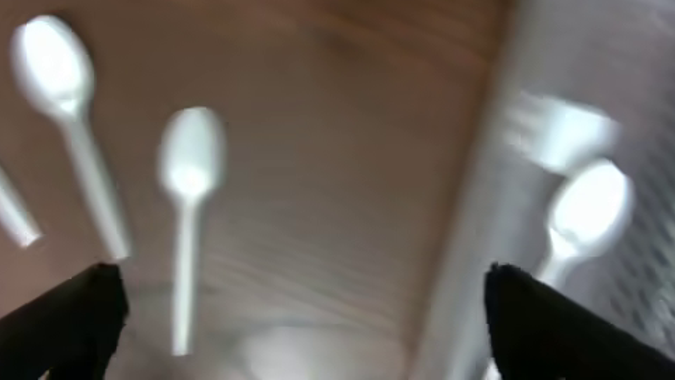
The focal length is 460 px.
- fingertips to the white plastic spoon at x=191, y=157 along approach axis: 198 mm
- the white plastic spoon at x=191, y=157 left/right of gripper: left
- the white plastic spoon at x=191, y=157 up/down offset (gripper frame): 81 mm down
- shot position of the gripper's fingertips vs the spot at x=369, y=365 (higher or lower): higher
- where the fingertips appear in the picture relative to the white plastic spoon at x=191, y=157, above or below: below
